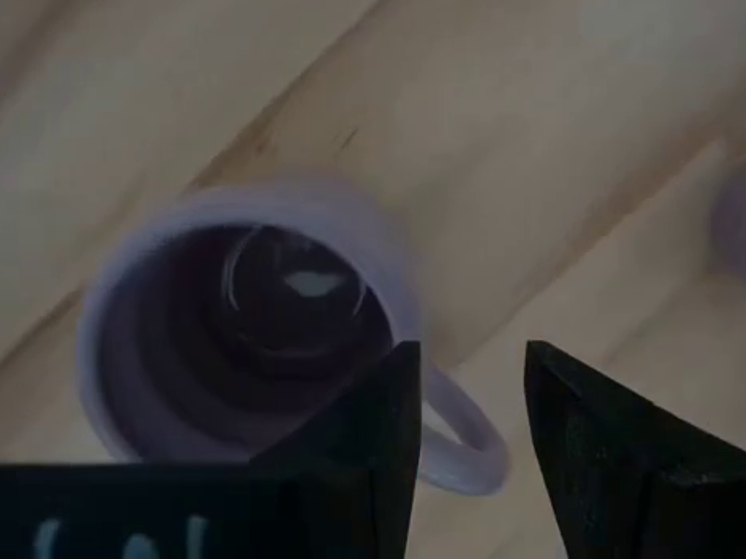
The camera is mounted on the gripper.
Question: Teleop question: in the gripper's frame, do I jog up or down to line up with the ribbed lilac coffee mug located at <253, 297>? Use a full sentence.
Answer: In gripper coordinates, the vertical direction toward the ribbed lilac coffee mug located at <253, 297> is down.

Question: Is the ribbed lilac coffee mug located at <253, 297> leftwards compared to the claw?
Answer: yes

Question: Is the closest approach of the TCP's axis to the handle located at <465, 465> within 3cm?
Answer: no

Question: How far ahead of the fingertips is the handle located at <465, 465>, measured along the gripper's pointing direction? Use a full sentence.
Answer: Looking down the gripper's axis, the fingertips are behind the handle located at <465, 465> by 3.2cm.

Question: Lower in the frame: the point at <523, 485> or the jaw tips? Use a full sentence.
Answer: In the frame, the point at <523, 485> appears lower than the jaw tips.

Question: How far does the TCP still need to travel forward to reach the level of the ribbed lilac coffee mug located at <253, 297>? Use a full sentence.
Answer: The fingertips would draw level with the ribbed lilac coffee mug located at <253, 297> after a forward move of 10.8cm.

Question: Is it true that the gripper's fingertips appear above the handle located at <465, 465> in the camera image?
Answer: Yes.

